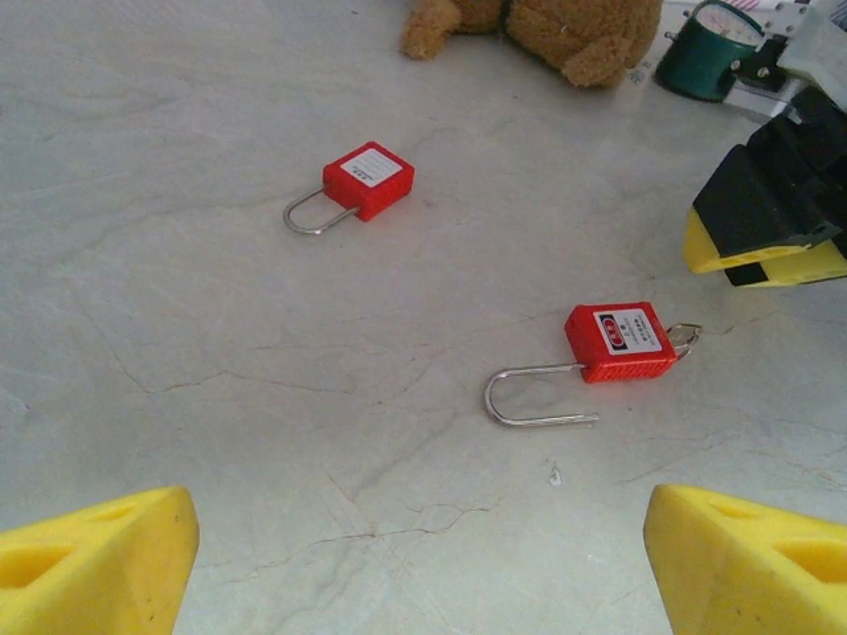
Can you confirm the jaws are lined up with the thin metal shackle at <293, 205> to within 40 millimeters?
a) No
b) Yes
a)
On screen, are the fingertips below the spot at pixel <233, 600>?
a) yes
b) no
b)
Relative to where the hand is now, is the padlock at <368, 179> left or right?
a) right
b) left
b)
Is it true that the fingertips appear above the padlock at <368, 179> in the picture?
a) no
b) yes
a)
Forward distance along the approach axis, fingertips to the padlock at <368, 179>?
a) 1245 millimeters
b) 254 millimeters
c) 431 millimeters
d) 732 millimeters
b)
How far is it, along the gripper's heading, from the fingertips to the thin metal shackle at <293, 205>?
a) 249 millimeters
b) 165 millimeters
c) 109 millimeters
a)
